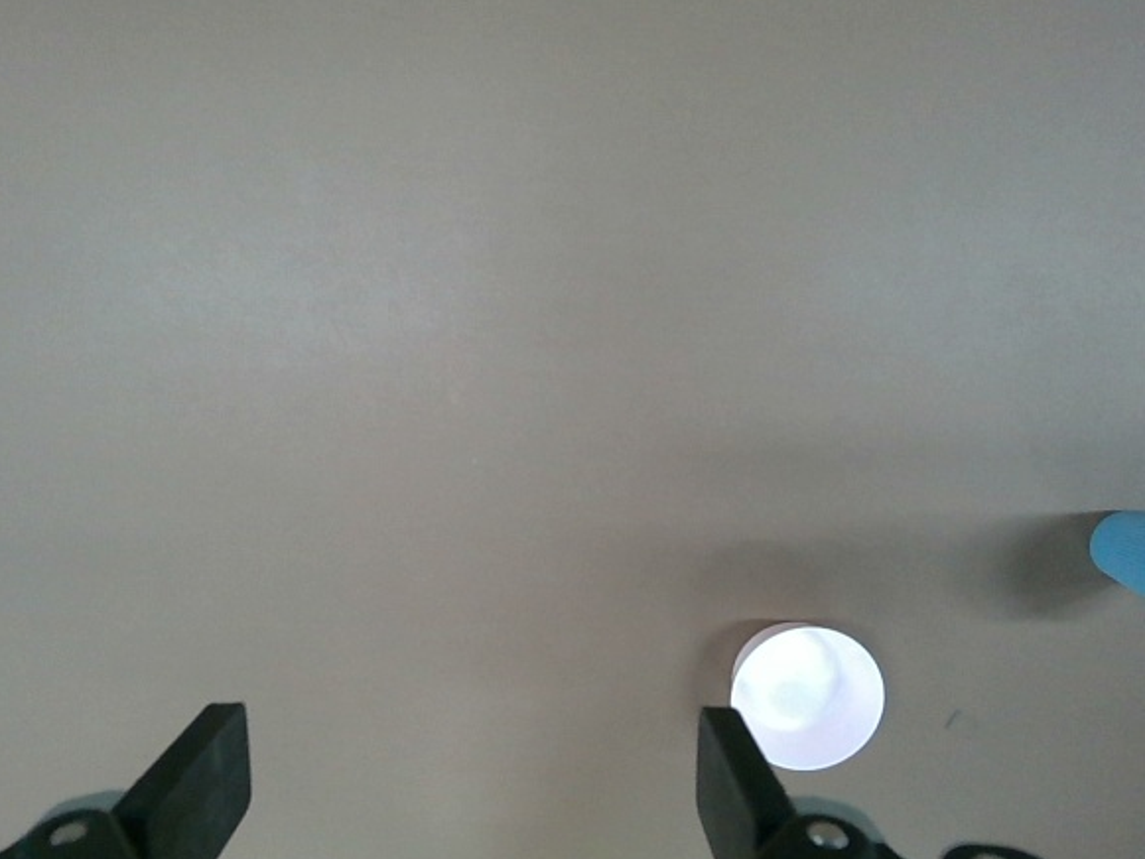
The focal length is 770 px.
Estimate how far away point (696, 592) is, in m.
0.63
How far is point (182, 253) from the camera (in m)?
0.61
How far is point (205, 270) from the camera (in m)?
0.61
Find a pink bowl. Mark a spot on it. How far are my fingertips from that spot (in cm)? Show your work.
Where the fingertips would meet: pixel (472, 752), depth ≈ 16.4 cm
Pink bowl: pixel (808, 696), depth ≈ 63.3 cm
Forward = object depth - fingertip depth = 63.3 - 16.4 = 46.9 cm
Right of the fingertips ≈ 25.0 cm
Down from the fingertips ≈ 13.2 cm
Total distance = √(forward² + right² + down²) = √(46.9² + 25.0² + 13.2²) = 54.8 cm
